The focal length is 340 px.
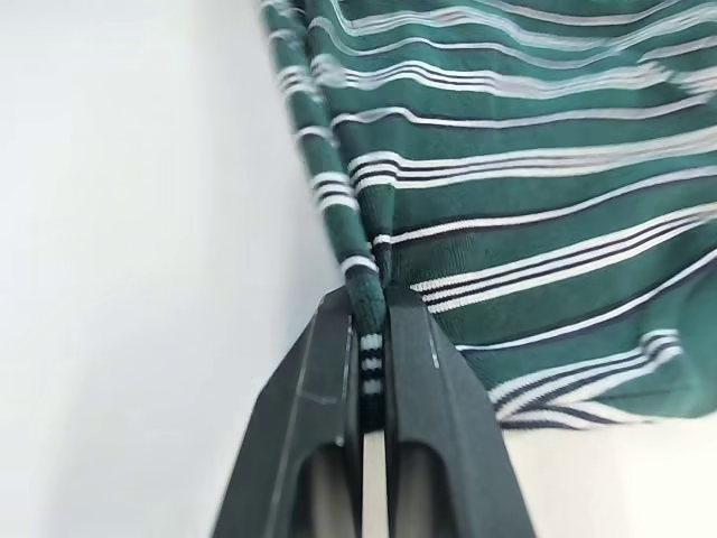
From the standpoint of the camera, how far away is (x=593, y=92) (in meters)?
0.145

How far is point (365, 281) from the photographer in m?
0.077

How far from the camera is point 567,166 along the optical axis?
0.123 meters

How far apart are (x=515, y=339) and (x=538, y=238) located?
35 millimetres

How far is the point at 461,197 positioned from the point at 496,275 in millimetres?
27

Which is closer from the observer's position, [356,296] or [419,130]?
[356,296]

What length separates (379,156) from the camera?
0.102m

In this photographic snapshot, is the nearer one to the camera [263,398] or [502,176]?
[263,398]

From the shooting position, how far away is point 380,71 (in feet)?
0.391

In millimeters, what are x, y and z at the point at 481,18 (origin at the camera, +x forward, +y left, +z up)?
(144, -51, 113)

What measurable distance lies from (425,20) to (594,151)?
0.084 meters

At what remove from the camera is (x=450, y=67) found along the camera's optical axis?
5.20 inches

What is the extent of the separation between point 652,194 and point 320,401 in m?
0.135

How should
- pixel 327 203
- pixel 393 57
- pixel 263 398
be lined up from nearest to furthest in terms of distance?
pixel 263 398, pixel 327 203, pixel 393 57

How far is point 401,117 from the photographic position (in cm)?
11.1

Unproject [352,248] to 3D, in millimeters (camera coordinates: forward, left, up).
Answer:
(80, 2, 9)

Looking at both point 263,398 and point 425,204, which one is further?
point 425,204

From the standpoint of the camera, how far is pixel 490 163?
11.6 cm

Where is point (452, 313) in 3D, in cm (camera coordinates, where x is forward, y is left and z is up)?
(9.9, -2.7, -0.8)

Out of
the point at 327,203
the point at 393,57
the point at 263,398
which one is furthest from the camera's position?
the point at 393,57

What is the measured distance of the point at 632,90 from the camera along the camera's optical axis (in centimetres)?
15.0

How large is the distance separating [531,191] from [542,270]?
0.029 m
